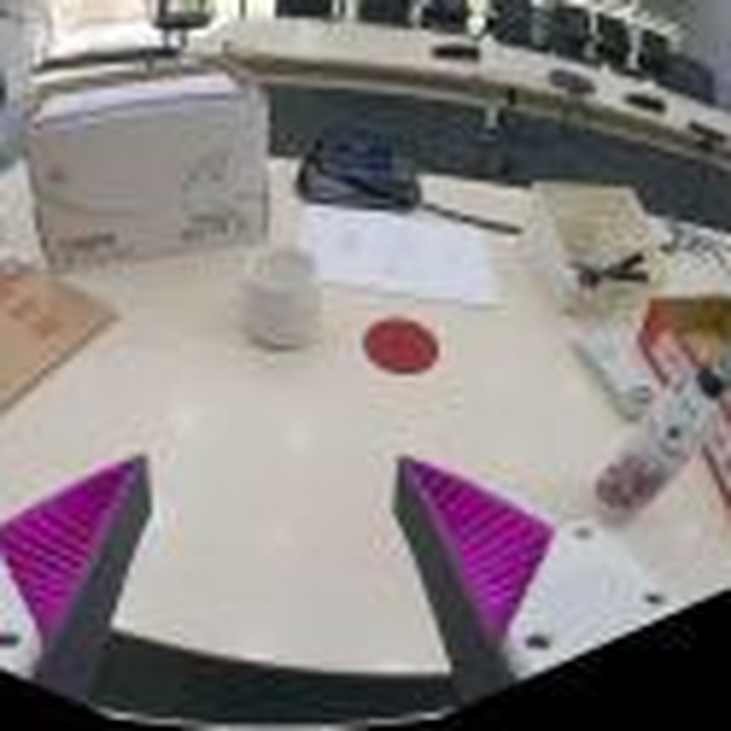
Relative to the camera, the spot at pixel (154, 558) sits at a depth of 39 centimetres.
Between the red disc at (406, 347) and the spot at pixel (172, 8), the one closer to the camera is the red disc at (406, 347).
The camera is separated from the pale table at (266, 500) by 45 centimetres.
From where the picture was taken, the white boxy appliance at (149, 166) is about 55 centimetres away.
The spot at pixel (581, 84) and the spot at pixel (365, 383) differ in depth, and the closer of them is the spot at pixel (365, 383).
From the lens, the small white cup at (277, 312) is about 54 centimetres away.
